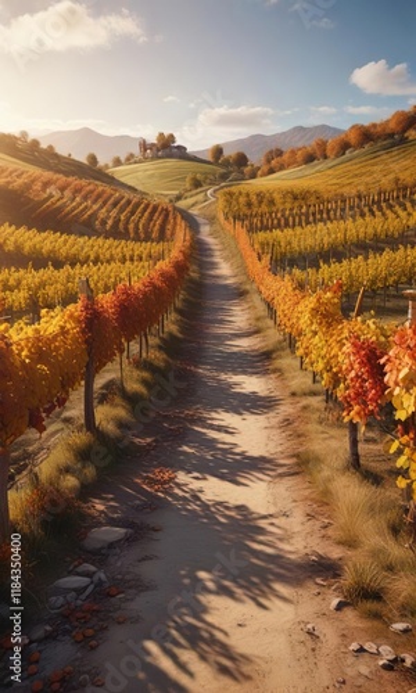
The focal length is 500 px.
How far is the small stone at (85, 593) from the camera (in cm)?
704.1
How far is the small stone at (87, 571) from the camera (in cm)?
748.8
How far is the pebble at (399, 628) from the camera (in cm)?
601.4
